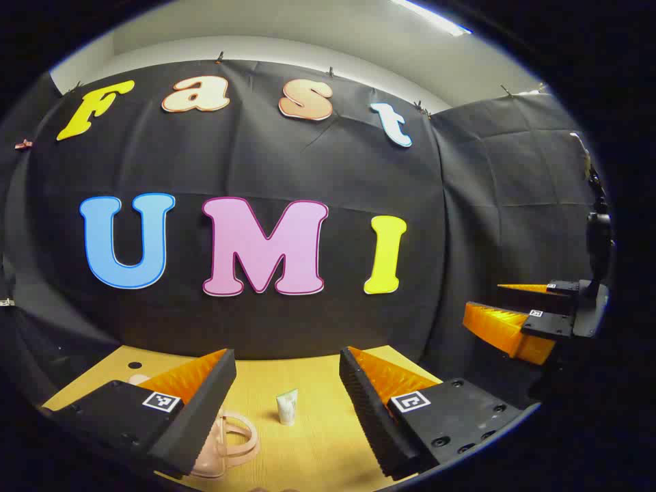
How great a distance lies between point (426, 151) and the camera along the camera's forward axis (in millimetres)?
872

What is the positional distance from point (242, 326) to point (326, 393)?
13.93 inches

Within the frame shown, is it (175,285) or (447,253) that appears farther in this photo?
(447,253)

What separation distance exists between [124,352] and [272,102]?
1.189 metres

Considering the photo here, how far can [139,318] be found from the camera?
1.564 ft

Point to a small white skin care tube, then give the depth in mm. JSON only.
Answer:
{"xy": [287, 407], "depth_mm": 329}

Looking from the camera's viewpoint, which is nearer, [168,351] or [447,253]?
[168,351]

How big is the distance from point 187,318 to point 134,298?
19.8cm

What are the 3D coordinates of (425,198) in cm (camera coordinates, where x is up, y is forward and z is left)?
(22.4, 84.5, -41.9)

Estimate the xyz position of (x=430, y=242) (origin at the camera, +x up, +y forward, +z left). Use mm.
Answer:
(16, 851, -436)

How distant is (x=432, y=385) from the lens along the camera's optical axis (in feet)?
0.262

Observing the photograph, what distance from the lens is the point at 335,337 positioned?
0.713m

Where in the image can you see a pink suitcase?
(224, 441)

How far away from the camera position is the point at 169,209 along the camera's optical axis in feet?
1.611

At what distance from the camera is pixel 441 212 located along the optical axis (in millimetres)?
878

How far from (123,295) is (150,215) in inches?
12.56

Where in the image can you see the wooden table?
(323, 444)

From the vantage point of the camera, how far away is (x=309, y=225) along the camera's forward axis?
65.8cm

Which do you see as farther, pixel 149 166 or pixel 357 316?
pixel 357 316

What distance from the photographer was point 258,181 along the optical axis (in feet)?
1.943
